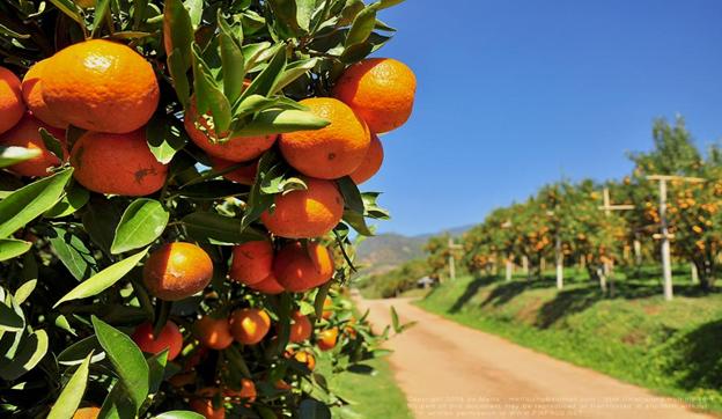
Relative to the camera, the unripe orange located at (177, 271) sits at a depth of 53 cm.
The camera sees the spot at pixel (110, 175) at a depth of 48 cm.
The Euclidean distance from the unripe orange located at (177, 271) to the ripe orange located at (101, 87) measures 15 cm.
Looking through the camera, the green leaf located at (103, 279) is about 48 cm away.
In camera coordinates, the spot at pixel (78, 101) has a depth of 45 cm.
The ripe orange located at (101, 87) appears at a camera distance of 44 cm.
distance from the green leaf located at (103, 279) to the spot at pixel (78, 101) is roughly 12 cm
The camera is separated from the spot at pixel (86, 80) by 44 cm.
